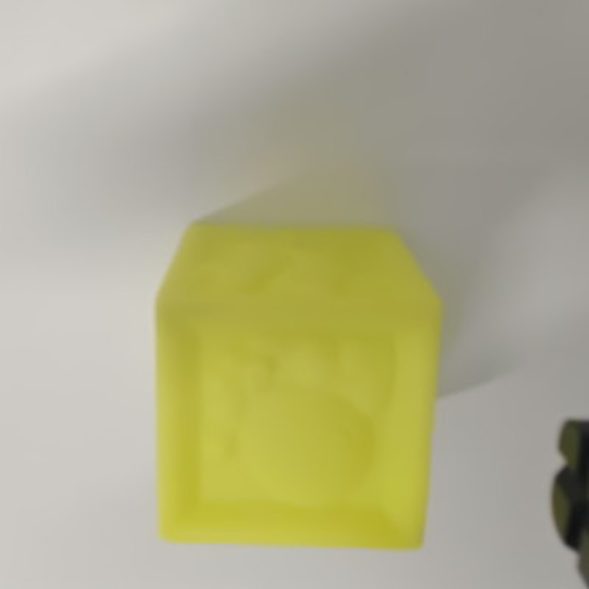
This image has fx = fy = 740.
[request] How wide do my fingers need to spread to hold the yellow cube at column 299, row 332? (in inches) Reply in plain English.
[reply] In reality, the yellow cube at column 299, row 332 is 2.1 inches wide.
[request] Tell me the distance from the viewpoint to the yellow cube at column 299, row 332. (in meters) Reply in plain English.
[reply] The z-distance from the camera to the yellow cube at column 299, row 332 is 0.141 meters.
